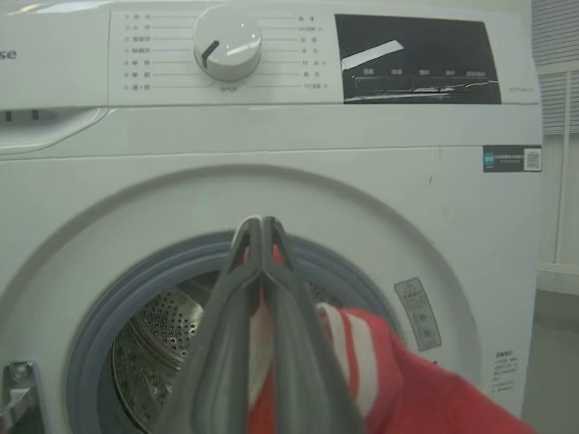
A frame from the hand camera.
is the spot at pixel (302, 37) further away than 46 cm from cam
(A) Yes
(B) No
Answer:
B
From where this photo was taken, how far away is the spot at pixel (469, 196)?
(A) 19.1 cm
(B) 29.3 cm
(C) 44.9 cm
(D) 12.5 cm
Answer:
B
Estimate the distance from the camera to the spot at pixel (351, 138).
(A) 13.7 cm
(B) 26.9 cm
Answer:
B
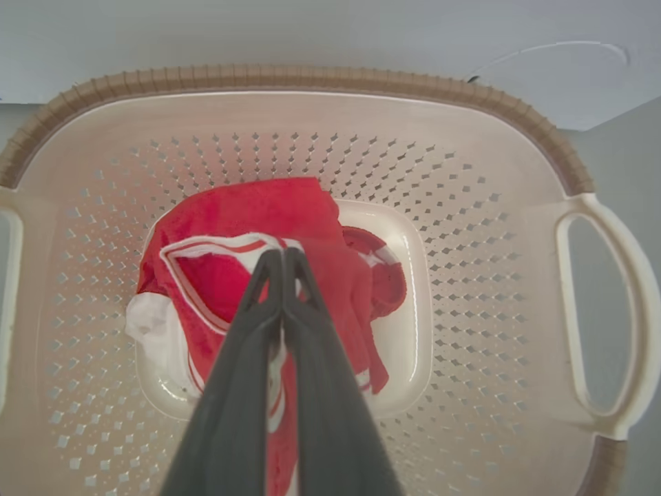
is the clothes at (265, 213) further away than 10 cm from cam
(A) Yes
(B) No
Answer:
A
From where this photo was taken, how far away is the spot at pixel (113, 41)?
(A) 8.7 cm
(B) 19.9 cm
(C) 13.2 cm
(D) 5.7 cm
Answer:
B
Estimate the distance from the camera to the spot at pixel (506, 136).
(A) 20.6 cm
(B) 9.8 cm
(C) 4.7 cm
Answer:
A
